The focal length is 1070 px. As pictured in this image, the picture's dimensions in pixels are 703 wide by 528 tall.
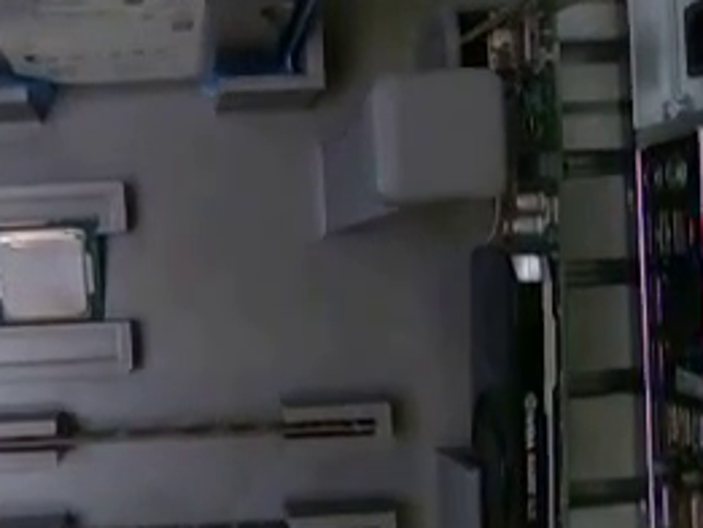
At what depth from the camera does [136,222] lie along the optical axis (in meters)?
0.361

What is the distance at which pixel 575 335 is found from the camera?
39.7cm

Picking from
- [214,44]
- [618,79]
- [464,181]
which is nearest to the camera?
[464,181]

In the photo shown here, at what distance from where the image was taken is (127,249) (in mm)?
360

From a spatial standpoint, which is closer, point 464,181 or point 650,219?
point 464,181

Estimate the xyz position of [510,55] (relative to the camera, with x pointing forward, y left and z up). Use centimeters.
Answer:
(32.9, -4.6, 6.2)

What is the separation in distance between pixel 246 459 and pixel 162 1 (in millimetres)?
165

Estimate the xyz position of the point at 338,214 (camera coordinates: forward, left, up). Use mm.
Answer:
(352, 5, 16)

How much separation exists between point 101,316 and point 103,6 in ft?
0.400

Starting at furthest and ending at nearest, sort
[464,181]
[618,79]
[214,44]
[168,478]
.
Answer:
[618,79]
[168,478]
[214,44]
[464,181]

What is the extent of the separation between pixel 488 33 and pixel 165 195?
4.63 inches

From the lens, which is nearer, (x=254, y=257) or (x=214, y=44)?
(x=214, y=44)

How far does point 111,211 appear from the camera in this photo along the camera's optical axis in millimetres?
351

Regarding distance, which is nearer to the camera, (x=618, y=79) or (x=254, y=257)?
(x=254, y=257)

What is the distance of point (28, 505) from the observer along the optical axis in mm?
351

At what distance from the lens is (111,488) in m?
0.356

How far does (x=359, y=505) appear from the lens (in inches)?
14.43

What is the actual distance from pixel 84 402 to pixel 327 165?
11.6 centimetres

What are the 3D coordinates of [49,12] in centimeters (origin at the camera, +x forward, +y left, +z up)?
(27.1, 7.9, 6.6)

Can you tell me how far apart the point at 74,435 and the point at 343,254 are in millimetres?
111

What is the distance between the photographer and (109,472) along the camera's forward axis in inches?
14.03

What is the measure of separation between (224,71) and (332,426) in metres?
0.123

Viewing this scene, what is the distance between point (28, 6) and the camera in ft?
0.866
